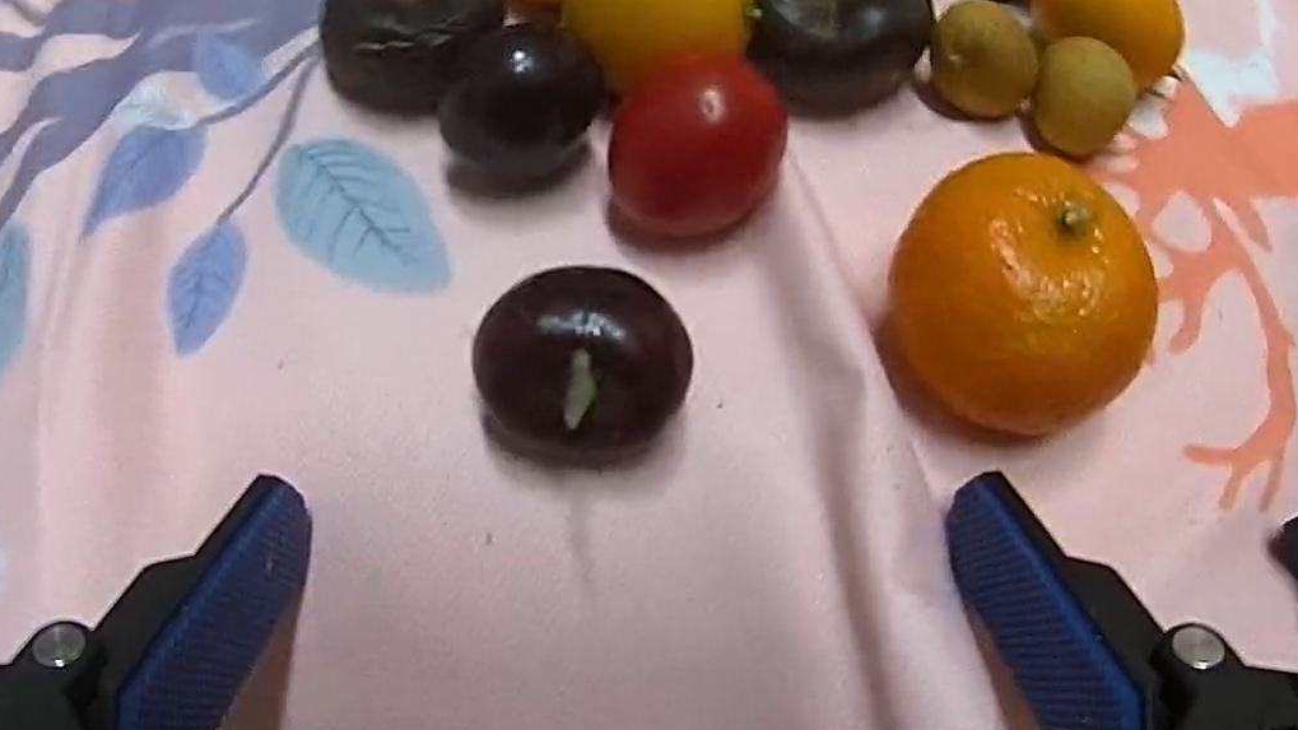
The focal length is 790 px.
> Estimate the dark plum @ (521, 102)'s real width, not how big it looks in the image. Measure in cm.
~2.5 cm
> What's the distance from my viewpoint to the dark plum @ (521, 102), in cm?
~13.2 cm
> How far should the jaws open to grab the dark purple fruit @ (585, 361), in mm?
~30 mm
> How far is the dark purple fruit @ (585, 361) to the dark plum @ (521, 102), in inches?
~2.0 in
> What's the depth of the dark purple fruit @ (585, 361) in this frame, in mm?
~103 mm
